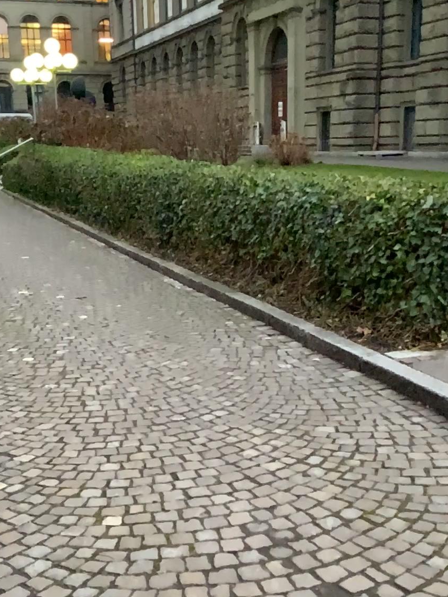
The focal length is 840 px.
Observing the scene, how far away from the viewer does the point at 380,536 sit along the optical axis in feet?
10.2

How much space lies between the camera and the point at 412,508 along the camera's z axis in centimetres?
335

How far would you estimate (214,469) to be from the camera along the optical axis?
3.80m

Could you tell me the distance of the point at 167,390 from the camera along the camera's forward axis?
16.3 feet

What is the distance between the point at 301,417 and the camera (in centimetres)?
449

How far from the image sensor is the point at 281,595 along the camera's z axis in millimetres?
2711

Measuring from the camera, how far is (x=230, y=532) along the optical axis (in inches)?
125

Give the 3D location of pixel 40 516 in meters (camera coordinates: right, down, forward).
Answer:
(-0.74, 0.89, 3.35)

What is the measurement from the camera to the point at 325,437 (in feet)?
13.8

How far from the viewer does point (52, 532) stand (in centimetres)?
320
